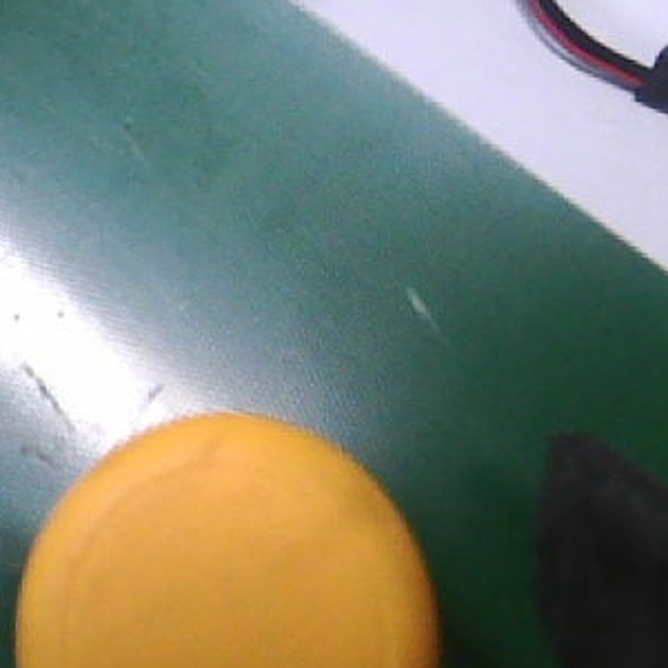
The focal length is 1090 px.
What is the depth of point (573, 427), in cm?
16.9
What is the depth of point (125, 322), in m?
0.178
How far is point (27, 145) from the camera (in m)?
0.188
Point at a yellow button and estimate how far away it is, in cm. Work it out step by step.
Pixel: (229, 622)
Opposite edges: (21, 604), (433, 604)
Size in the image = 433 - 21 = 412 px
True size ≈ 4.9 cm
Depth = focal length × true size / size in the image = 1090 × 4.9 / 412 = 13.0 cm
